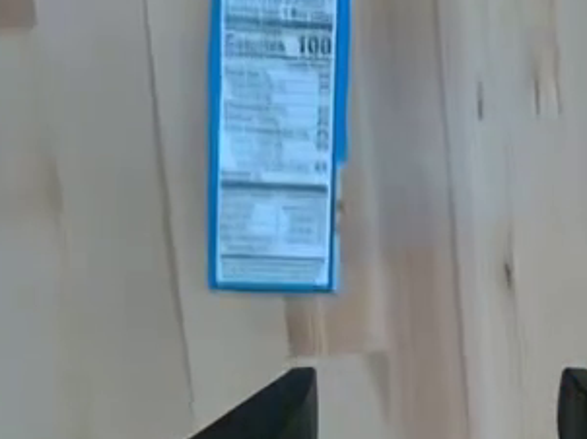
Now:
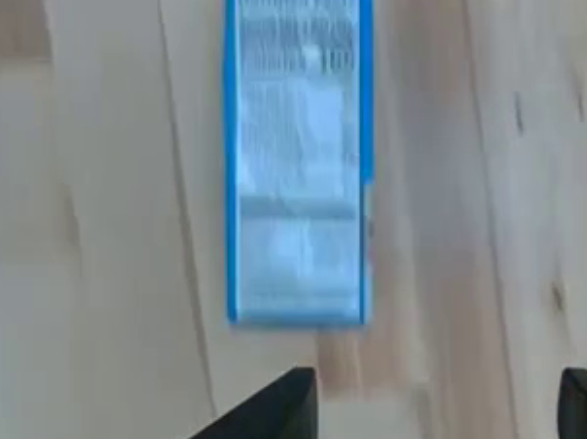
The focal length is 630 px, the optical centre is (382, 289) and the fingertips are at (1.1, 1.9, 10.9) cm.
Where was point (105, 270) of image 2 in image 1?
[87, 236]
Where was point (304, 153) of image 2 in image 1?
[281, 132]
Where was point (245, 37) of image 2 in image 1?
[230, 22]
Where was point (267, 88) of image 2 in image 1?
[248, 70]
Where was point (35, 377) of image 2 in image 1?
[18, 337]
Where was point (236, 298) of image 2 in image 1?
[217, 269]
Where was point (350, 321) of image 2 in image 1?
[319, 289]
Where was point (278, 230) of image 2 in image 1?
[256, 204]
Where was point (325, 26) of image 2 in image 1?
[304, 14]
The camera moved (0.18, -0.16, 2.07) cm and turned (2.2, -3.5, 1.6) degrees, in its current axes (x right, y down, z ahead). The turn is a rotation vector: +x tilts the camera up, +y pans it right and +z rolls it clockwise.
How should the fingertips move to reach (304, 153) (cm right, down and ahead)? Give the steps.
Match in image 1: (281, 132)
Lens distortion: small
Without the rotation = (281, 132) rotated by (-2.2, 3.5, -1.6) degrees = (317, 161)
Disparity in x = 317 - 304 = 13 px
Pixels from centre = 317 - 382 = -65 px
Depth = (focal length * move right - pixels from centre * move ahead) / disparity = (630 * 0.18 - (-65) * 2.07) / 13 = (113.4 - (-134.55)) / 13 = 247.95 / 13 = 19.1 cm
Right of the camera = (x - centre x) * depth / focal length = (304 - 382) * 19.1 / 630 = -2.4 cm
Down from the camera = (y - centre y) * depth / focal length = (153 - 289) * 19.1 / 630 = -4.1 cm
Offset = (right, down, depth) - fingertips = (-2.4, -4.1, 19.1) - (1.1, 1.9, 10.9) = (-3.5, -6.0, 8.2) cm
Would the fingertips close on that exact spot? no
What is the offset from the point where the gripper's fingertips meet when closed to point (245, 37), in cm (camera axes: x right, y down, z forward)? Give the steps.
Match in image 1: (230, 22)
Lens distortion: small
Without the rotation = (230, 22) rotated by (-2.2, 3.5, -1.6) degrees = (265, 57)
Disparity in x = 265 - 245 = 20 px
Pixels from centre = 265 - 382 = -117 px
Depth = (focal length * move right - pixels from centre * move ahead) / disparity = (630 * 0.18 - (-117) * 2.07) / 20 = (113.4 - (-242.19)) / 20 = 355.59 / 20 = 17.8 cm
Right of the camera = (x - centre x) * depth / focal length = (245 - 382) * 17.8 / 630 = -3.9 cm
Down from the camera = (y - centre y) * depth / focal length = (37 - 289) * 17.8 / 630 = -7.1 cm
Offset = (right, down, depth) - fingertips = (-3.9, -7.1, 17.8) - (1.1, 1.9, 10.9) = (-5.0, -9.0, 6.9) cm
Would the fingertips close on that exact spot? no
